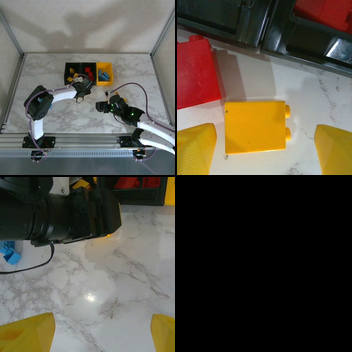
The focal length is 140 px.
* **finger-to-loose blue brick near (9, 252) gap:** 38.7 centimeters
